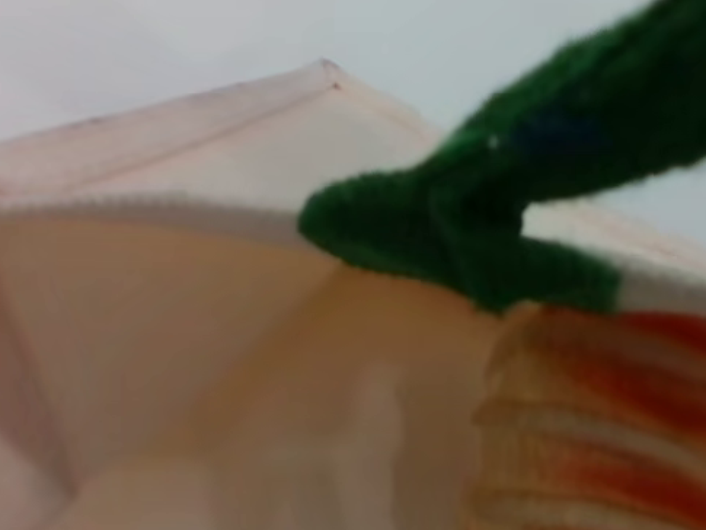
between the surface at (526, 3) and the surface at (95, 112) which is further from camera
A) the surface at (526, 3)
B) the surface at (95, 112)
=> A
Checking: how far is the surface at (660, 191) from my camera right now?
A) 188 mm
B) 94 mm
C) 377 mm
=> C
Please tell me the depth of the surface at (239, 44) as seen from the camera.
A) 396 mm
B) 225 mm
C) 73 mm
D) 128 mm
=> A
